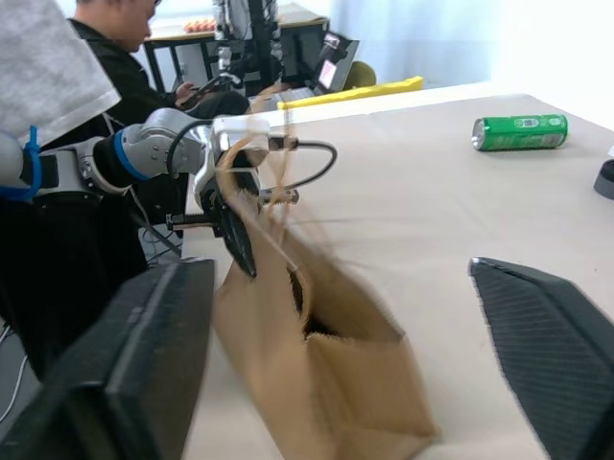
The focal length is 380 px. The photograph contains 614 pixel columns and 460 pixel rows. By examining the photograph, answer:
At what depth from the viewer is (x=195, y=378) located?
3.10 inches

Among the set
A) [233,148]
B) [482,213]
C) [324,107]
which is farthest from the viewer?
[324,107]

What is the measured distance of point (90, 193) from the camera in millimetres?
436

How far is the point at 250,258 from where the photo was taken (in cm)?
31.5

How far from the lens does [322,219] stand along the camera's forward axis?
49.1cm

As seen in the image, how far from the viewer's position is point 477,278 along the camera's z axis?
0.322ft

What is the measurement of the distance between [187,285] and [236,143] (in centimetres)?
28.2

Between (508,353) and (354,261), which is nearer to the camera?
(508,353)

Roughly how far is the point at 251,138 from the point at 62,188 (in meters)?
0.23

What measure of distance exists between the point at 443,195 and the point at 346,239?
167 mm

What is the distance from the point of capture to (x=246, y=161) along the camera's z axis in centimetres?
34.3

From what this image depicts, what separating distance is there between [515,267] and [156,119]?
1.281 feet

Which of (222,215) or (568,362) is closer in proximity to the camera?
(568,362)

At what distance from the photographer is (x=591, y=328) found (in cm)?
6.4

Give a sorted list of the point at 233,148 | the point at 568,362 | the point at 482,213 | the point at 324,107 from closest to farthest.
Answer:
the point at 568,362
the point at 233,148
the point at 482,213
the point at 324,107

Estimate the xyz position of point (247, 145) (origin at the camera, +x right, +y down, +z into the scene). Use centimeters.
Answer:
(-5.1, -7.9, 34.4)

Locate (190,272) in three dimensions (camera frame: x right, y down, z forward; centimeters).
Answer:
(-2.4, 0.9, 8.0)

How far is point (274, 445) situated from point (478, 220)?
351 mm

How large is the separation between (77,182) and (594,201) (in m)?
0.63

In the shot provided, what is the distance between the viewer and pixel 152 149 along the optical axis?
1.286 ft

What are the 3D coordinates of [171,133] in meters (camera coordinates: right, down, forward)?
(-0.135, -0.100, 0.383)

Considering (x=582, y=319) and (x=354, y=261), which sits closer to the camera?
(x=582, y=319)

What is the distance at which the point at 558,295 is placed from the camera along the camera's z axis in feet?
0.23
